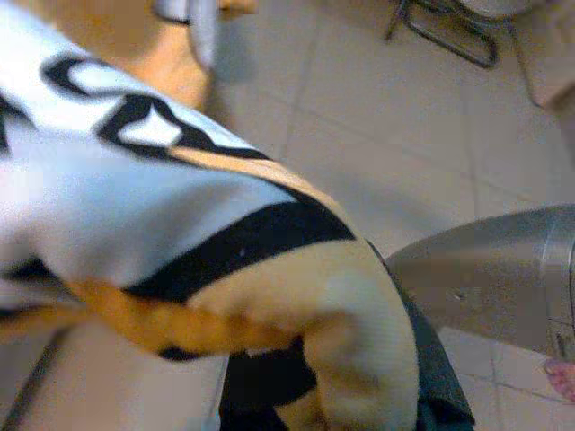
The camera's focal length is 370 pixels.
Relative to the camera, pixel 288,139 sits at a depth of 87.2 centimetres.
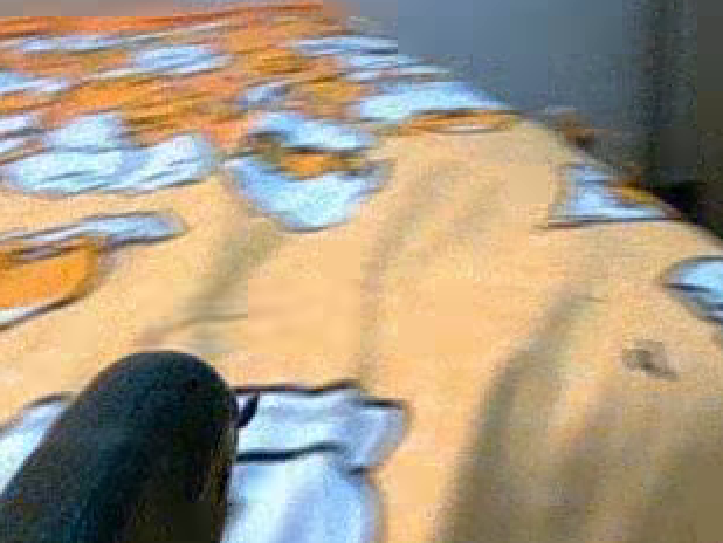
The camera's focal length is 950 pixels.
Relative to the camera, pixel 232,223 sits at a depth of 63.4 centimetres.
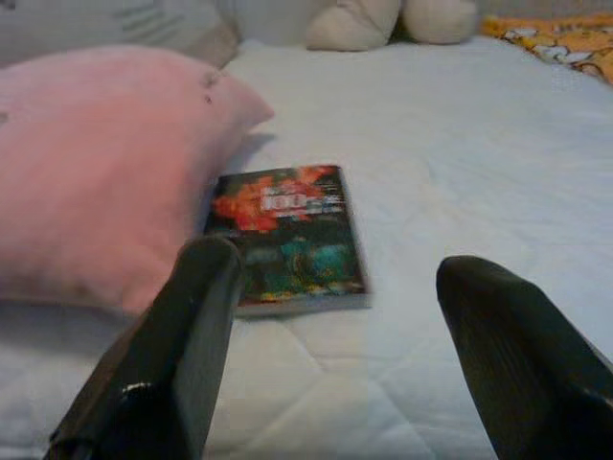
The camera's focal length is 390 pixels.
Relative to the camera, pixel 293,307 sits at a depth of 29.7 centimetres.
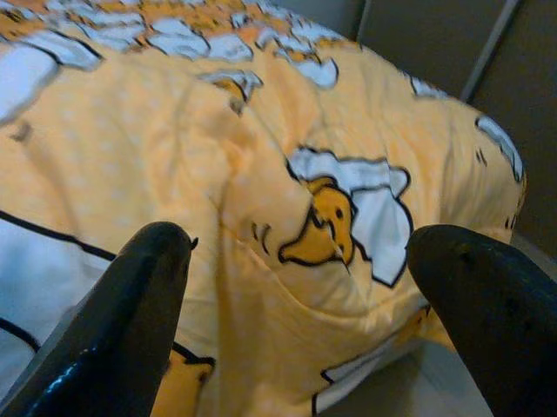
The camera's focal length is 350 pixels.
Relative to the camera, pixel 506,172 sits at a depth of 52.4 centimetres.
